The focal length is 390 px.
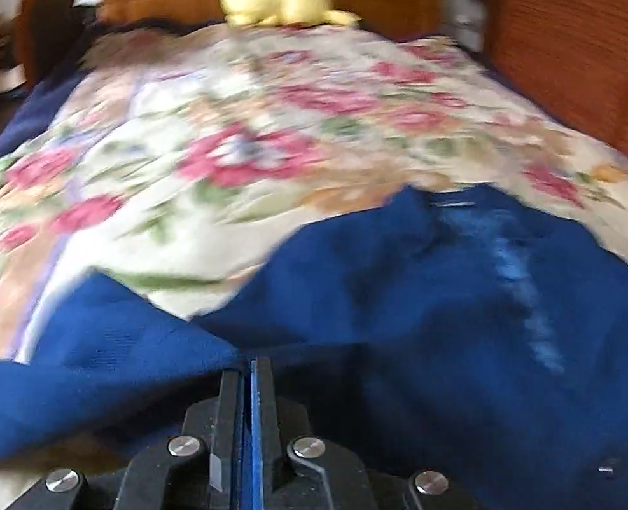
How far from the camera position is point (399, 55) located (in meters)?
1.091

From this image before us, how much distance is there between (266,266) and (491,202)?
0.287 m

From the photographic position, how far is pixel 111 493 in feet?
0.196

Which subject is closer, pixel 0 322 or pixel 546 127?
pixel 0 322

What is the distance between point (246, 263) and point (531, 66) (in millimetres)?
1315

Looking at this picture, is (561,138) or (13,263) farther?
(561,138)

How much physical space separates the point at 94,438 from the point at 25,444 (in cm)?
4.3

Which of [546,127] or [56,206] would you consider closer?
[56,206]

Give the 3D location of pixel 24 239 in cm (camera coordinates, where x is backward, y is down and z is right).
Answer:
(-32.8, -2.0, -29.7)

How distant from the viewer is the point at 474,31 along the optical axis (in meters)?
1.539

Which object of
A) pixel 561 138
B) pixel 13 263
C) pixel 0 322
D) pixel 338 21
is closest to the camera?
pixel 0 322

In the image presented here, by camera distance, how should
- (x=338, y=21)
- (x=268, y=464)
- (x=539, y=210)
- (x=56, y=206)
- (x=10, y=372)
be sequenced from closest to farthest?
1. (x=268, y=464)
2. (x=10, y=372)
3. (x=56, y=206)
4. (x=539, y=210)
5. (x=338, y=21)

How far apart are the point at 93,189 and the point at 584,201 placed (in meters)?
0.734

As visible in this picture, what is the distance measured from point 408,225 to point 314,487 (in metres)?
0.333

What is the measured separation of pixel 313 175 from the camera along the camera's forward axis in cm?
47.3

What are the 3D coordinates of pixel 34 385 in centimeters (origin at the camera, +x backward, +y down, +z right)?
(-16.3, 7.0, -14.7)

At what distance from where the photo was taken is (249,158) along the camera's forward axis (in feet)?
1.595

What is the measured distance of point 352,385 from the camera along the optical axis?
0.741 feet

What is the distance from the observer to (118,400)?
0.164m

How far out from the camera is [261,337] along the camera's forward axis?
0.257m

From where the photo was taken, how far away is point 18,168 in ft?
1.453

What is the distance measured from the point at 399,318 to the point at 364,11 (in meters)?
1.497

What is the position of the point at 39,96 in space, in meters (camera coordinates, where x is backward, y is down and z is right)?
(-0.652, -0.360, -0.577)
